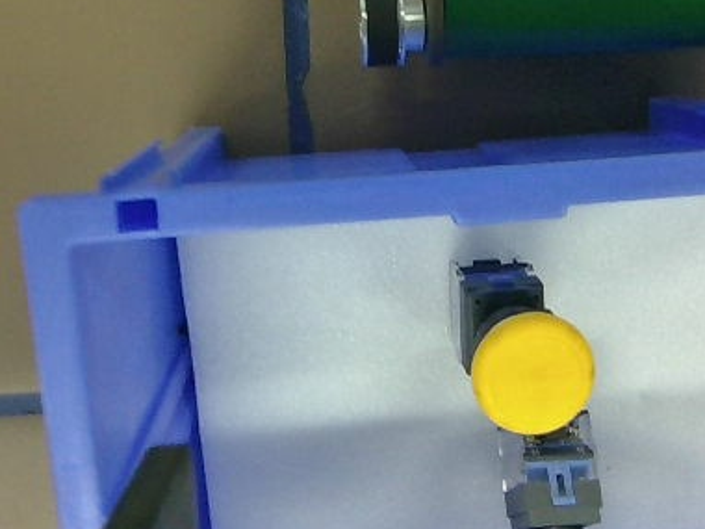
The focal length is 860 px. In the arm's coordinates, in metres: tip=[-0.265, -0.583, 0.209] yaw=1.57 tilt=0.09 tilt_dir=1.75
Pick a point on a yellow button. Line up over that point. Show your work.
Yellow button: at (535, 361)
Where the gripper would land: (380, 257)
Offset right in the picture ≈ 0.042 m
Offset up in the picture ≈ -0.019 m
Picture right, in the arm's axes = (cos(yaw), sin(yaw)) = (cos(1.57), sin(1.57)) = (0.001, 1.000)
Picture up, in the arm's axes = (-sin(yaw), cos(yaw)) = (-1.000, 0.001)
Move = offset right × picture right + offset up × picture up = 0.042 × (0.001, 1.000) + (-0.019) × (-1.000, 0.001) = (0.019, 0.042) m
Target = tip + move = (-0.265, -0.583) + (0.019, 0.042) = (-0.246, -0.541) m
Distance to move = √(0.019² + 0.042²) = 0.046 m
Lined up to begin with (within 0.02 m)? 0.046 ≥ 0.02, so no
